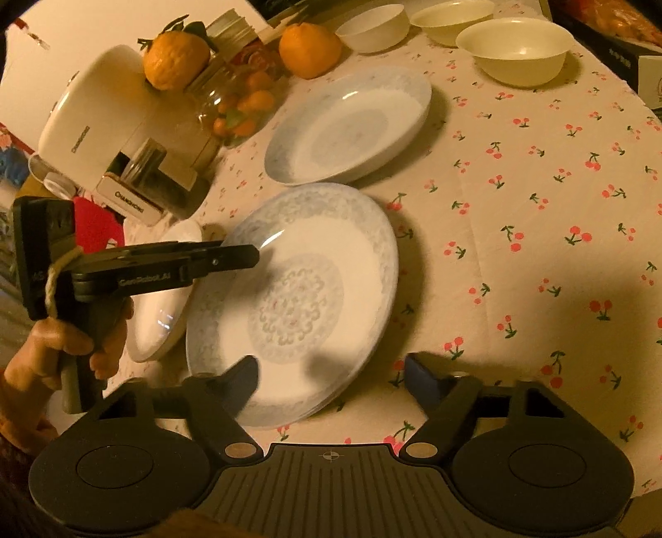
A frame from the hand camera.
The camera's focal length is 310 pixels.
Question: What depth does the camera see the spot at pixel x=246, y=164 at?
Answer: 0.37 meters

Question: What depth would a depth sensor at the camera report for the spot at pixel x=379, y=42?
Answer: 0.32 meters

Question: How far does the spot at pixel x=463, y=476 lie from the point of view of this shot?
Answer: 0.05 meters

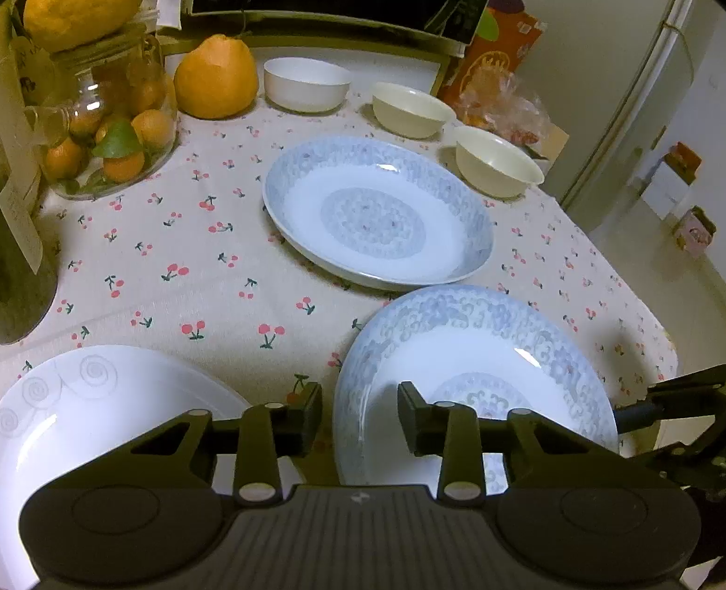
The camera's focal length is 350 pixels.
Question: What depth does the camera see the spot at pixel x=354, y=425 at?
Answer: 0.15 meters

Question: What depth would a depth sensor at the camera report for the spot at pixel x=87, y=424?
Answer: 0.11 meters

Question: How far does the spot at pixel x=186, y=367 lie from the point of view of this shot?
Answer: 0.13 meters

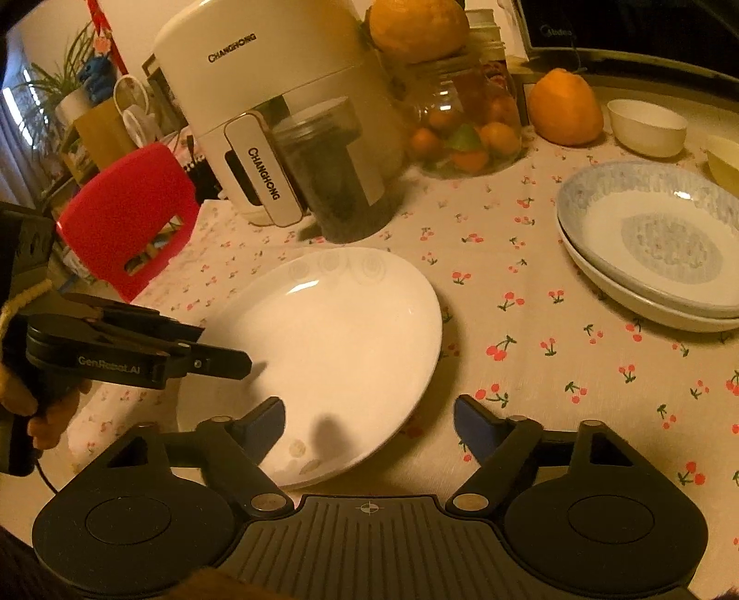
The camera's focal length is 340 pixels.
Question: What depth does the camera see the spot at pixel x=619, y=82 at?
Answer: 0.29 meters

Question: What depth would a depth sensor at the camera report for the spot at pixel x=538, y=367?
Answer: 0.17 meters

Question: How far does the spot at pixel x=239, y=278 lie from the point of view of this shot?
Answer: 0.33 meters

